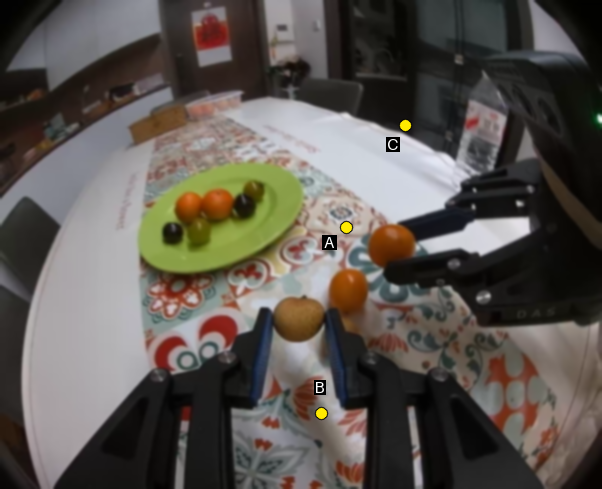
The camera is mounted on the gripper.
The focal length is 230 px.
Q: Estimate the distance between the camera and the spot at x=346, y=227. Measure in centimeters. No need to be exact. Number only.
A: 25
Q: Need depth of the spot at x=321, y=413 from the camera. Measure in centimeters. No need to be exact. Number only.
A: 13
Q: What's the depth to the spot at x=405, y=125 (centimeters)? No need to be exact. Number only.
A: 125
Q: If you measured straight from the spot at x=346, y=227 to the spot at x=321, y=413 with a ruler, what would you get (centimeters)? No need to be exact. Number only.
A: 19
